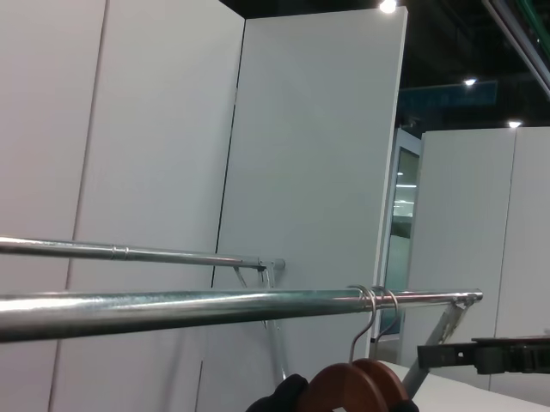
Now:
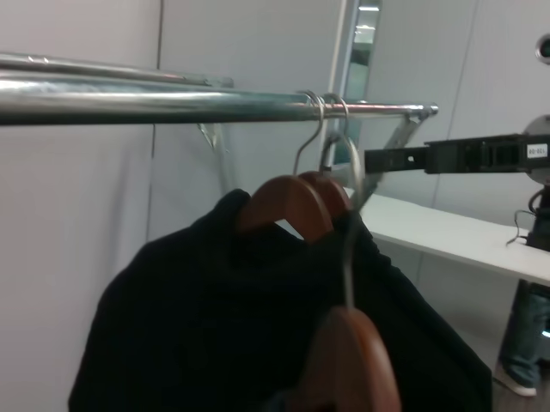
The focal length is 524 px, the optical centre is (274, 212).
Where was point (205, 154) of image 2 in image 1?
[257, 330]
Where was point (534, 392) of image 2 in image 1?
out of view
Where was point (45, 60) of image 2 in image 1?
[127, 249]
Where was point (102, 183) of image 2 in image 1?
[158, 358]
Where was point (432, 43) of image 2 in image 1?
[471, 223]
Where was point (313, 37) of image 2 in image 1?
[358, 224]
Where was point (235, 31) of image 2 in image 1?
[287, 218]
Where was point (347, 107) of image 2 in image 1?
[396, 298]
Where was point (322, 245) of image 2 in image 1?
out of view
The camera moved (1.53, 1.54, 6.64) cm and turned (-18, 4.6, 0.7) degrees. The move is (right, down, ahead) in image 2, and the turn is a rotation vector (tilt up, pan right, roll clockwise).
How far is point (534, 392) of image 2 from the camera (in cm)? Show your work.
Match in image 1: out of view, so can't triangulate
Depth by eye: about 221.6 cm
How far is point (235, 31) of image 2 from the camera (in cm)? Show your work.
Match in image 1: (287, 218)
Lens distortion: small
With the camera's turn undone = (287, 218) rotated by (18, -4.6, -0.7) degrees = (243, 48)
Disparity in y = 48 - 31 = 17 px
Pixels from centre = 48 - 212 = -164 px
Depth = (focal length * move down - pixels from centre * move ahead) / disparity = (524 * 1.54 - (-164) * 6.64) / 17 = (806.96 - (-1088.96)) / 17 = 1895.92 / 17 = 111.5 cm
